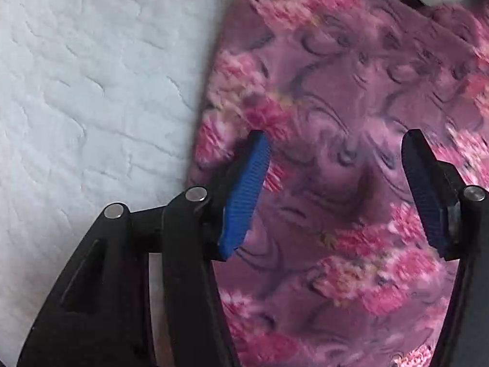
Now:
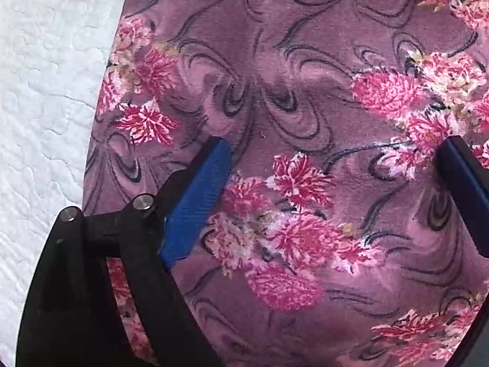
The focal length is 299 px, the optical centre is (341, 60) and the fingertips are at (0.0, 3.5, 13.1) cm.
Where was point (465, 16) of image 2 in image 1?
[480, 106]
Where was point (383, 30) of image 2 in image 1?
[437, 111]
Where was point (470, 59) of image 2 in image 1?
[479, 137]
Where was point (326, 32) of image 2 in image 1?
[406, 108]
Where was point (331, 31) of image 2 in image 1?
[409, 108]
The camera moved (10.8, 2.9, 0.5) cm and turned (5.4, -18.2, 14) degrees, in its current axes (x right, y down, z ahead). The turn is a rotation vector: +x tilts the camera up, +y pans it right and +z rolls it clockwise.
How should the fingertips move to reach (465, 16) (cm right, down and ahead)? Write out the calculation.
In image 1: (480, 106)
Lens distortion: too large to triangulate
Estimated depth ≈ 14.7 cm
Right of the camera ≈ 6.5 cm
Down from the camera ≈ -2.3 cm
From the fingertips = (right, down, depth) - fingertips = (6.5, -2.3, 14.7) - (0.0, 3.5, 13.1) = (6.5, -5.8, 1.6) cm
Would the fingertips close on that exact spot? no
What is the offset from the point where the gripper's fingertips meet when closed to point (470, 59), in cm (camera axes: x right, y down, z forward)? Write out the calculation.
In image 1: (479, 137)
Lens distortion: too large to triangulate
Estimated depth ≈ 13.7 cm
Right of the camera ≈ 6.3 cm
Down from the camera ≈ 0.0 cm
From the fingertips = (right, down, depth) - fingertips = (6.3, 0.0, 13.7) - (0.0, 3.5, 13.1) = (6.3, -3.5, 0.6) cm
Would the fingertips close on that exact spot? no
